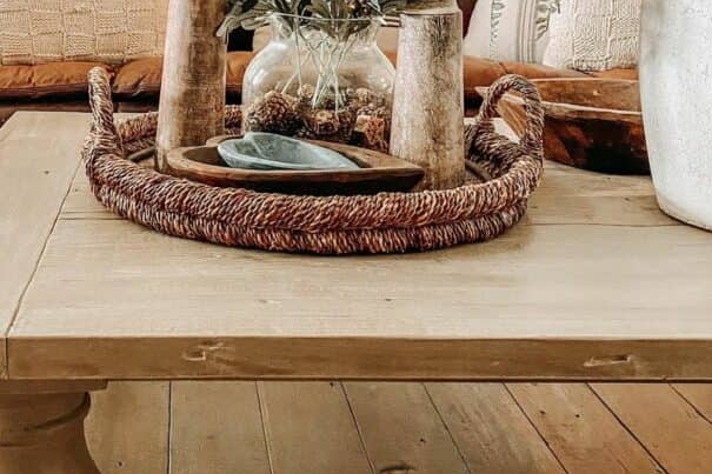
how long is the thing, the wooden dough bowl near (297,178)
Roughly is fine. ~0.3 m.
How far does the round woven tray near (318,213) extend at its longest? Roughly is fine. ~0.5 m.
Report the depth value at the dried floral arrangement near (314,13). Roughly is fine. ~1.8 m.
